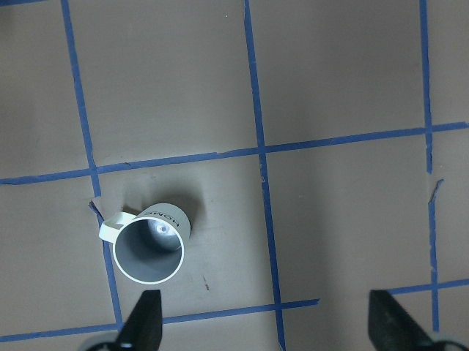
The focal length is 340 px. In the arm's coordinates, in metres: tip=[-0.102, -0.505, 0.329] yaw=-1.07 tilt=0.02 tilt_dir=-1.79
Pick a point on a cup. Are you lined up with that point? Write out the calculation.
Cup: pixel (150, 239)
Where the gripper would land: (241, 189)
Error right in the picture ~ -0.133 m
Error up in the picture ~ -0.073 m
Picture right, in the arm's axes = (cos(yaw), sin(yaw)) = (cos(-1.07), sin(-1.07)) = (0.480, -0.877)
Picture up, in the arm's axes = (-sin(yaw), cos(yaw)) = (0.877, 0.480)
Move = error right * picture right + error up * picture up = -0.133 * (0.480, -0.877) + (-0.073) * (0.877, 0.480) = (-0.128, 0.082) m
Target = tip + move = (-0.102, -0.505) + (-0.128, 0.082) = (-0.230, -0.423) m
Distance to move = sqrt((-0.128)**2 + 0.082**2) = 0.152 m
Lined up (within 0.02 m)? 0.152 >= 0.02, so no
